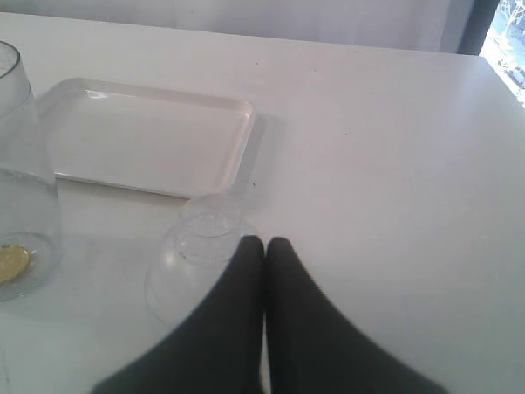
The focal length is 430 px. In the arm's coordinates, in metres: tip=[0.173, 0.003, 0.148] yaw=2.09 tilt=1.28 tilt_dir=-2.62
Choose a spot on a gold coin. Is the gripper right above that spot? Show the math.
Gold coin: at (4, 263)
Spot straight below the gripper: below the picture
Error right in the picture ~ -0.165 m
Error up in the picture ~ 0.112 m
Picture right, in the arm's axes = (cos(yaw), sin(yaw)) = (cos(2.09), sin(2.09)) = (-0.496, 0.868)
Picture up, in the arm's axes = (-sin(yaw), cos(yaw)) = (-0.868, -0.496)
Move = error right * picture right + error up * picture up = -0.165 * (-0.496, 0.868) + 0.112 * (-0.868, -0.496) = (-0.015, -0.199) m
New position = tip + move = (0.173, 0.003) + (-0.015, -0.199) = (0.158, -0.196) m
Length of the move = sqrt((-0.015)**2 + (-0.199)**2) = 0.200 m
Lined up (within 0.02 m)? 0.200 >= 0.02, so no
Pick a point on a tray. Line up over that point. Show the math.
Tray: at (119, 135)
Spot straight below the gripper: below the picture
Error right in the picture ~ -0.151 m
Error up in the picture ~ 0.313 m
Picture right, in the arm's axes = (cos(yaw), sin(yaw)) = (cos(2.09), sin(2.09)) = (-0.496, 0.868)
Picture up, in the arm's axes = (-sin(yaw), cos(yaw)) = (-0.868, -0.496)
Move = error right * picture right + error up * picture up = -0.151 * (-0.496, 0.868) + 0.313 * (-0.868, -0.496) = (-0.197, -0.286) m
New position = tip + move = (0.173, 0.003) + (-0.197, -0.286) = (-0.024, -0.283) m
Length of the move = sqrt((-0.197)**2 + (-0.286)**2) = 0.347 m
Lined up to begin with (within 0.02 m)? 0.347 >= 0.02, so no
